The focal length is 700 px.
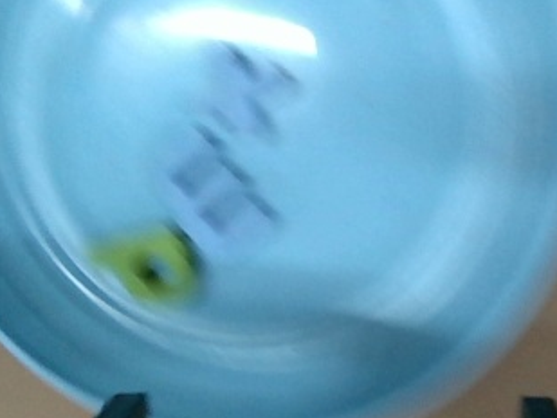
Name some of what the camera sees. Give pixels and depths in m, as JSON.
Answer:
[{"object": "yellow-green letter", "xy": [148, 263], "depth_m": 0.231}]

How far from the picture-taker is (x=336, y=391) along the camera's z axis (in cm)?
21.9

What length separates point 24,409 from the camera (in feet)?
0.857

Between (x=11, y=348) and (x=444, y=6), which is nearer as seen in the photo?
(x=444, y=6)

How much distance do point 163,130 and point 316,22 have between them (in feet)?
0.191

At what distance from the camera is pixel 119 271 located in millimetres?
232

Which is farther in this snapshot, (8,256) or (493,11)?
(8,256)

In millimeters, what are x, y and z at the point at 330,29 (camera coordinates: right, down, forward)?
(16, -53, 206)

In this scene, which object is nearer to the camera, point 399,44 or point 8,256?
point 399,44

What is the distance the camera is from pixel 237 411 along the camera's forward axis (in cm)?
22.5

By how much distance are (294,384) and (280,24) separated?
4.39 inches

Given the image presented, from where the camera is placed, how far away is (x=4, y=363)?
10.20 inches

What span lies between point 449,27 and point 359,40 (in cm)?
2.7

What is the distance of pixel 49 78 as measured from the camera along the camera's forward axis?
0.738ft

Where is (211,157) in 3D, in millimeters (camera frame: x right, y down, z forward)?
(-20, -16, 221)

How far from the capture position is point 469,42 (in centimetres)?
19.5

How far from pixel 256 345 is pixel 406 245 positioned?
5.8 centimetres

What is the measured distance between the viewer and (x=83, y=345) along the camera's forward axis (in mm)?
233
